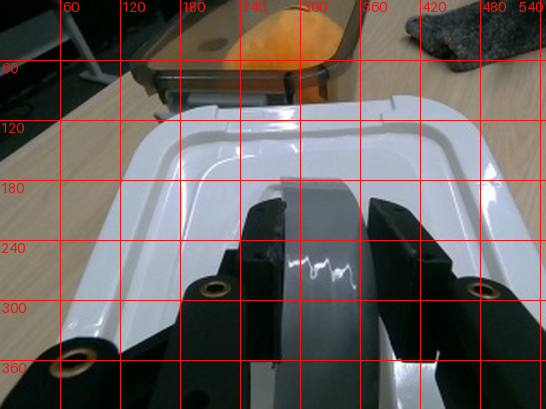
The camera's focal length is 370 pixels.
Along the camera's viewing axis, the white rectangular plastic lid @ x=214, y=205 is 16.2 cm out.
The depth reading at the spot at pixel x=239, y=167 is 17.2 cm.
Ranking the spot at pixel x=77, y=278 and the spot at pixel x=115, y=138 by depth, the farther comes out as the spot at pixel x=115, y=138.
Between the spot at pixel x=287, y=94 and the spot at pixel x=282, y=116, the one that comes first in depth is the spot at pixel x=282, y=116.
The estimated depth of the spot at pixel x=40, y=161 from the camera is 44.5 cm.
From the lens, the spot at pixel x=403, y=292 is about 7.5 cm away.
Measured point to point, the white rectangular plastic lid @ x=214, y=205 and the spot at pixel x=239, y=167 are 2.2 cm apart.
